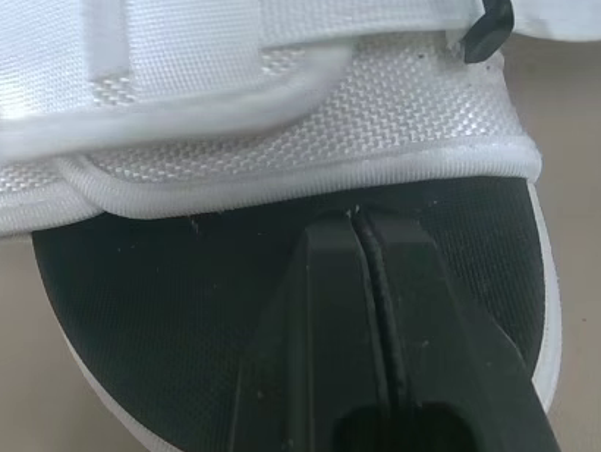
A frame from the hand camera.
From this vantage point, how far off is the strap at pixel (203, 18)? I need it in mm. Its depth is about 87 millimeters.
Is it more than 200 millimeters from the camera to point (500, 8)? (yes/no) no
Report the depth value at point (314, 22). I need it in mm. Point (314, 22) sits about 89 millimeters away.
In three-dimensional space, how far apart are the strap at pixel (203, 18) and point (500, 8)? I need it in mm. Roughly 47 millimeters in a straight line.
What's the distance to point (330, 128) from the camera position? I need it in mm. It's 94 millimeters away.
